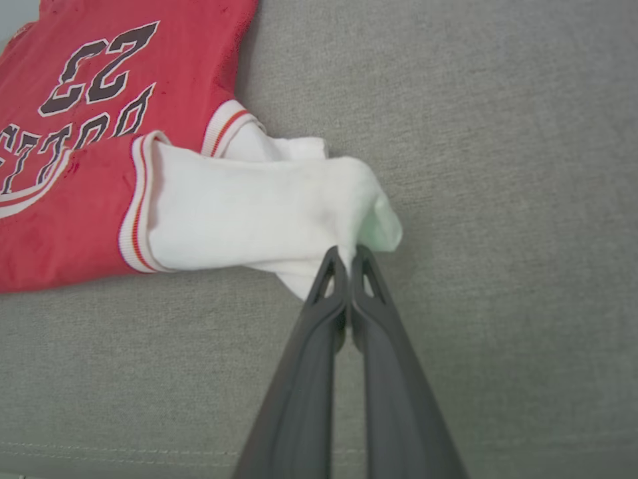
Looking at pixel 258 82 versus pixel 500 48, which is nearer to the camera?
pixel 500 48

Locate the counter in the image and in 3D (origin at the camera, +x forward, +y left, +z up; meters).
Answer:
[553,165], at (0.133, -0.103, 0.032)

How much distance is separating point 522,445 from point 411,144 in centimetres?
13.5

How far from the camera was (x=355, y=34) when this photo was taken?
0.189m

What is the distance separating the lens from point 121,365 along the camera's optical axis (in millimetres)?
172

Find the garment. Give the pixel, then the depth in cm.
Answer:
(20, 232), 20.5 cm

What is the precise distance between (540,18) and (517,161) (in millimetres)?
90

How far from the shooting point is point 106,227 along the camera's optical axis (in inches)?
6.47

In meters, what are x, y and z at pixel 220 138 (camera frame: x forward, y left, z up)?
(0.167, 0.049, 0.051)

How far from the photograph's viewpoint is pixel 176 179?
0.511 ft

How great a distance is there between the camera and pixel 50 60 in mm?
291

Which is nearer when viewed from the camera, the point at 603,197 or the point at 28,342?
the point at 603,197

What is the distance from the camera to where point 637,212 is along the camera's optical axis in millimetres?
118

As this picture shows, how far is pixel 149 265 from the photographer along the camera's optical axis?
0.519 ft

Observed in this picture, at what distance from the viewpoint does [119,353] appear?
0.175 meters

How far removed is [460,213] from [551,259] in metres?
0.040

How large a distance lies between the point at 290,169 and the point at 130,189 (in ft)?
0.260

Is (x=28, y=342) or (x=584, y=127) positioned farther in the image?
(x=28, y=342)

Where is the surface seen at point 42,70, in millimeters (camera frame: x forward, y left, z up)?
(289, 241, 147)
